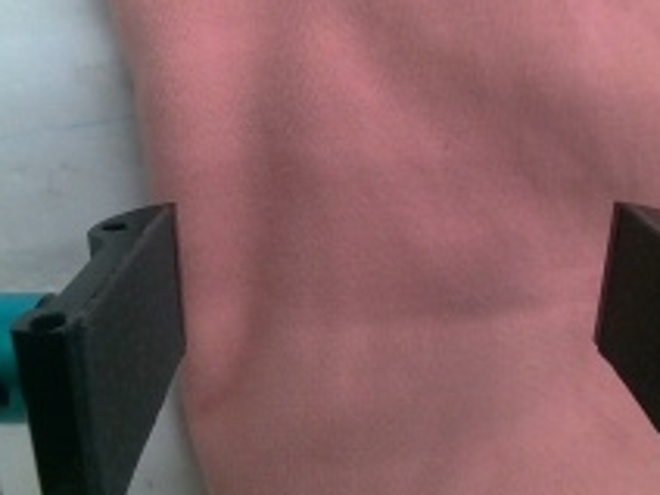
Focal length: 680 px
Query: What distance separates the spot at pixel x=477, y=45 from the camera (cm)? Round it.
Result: 11 centimeters
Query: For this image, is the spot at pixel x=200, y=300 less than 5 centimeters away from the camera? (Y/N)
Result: N
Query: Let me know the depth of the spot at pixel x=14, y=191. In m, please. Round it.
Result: 0.11 meters
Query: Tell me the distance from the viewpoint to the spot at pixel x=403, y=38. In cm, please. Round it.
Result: 11 centimeters
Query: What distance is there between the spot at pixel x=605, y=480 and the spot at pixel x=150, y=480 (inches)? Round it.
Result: 4 inches
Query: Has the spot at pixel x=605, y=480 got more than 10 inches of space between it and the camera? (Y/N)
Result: N
